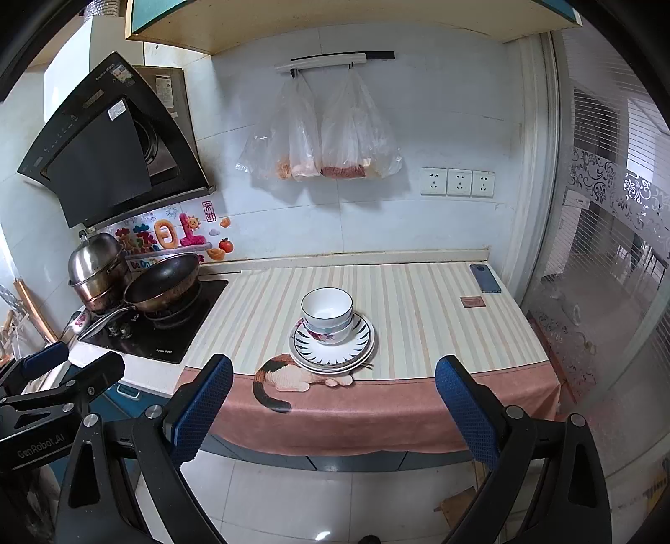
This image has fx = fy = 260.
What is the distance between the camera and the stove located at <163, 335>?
Approximately 696 millimeters.

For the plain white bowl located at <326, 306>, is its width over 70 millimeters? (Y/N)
Y.

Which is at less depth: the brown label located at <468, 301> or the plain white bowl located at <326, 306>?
The plain white bowl.

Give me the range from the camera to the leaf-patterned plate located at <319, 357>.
Approximately 572 millimeters.

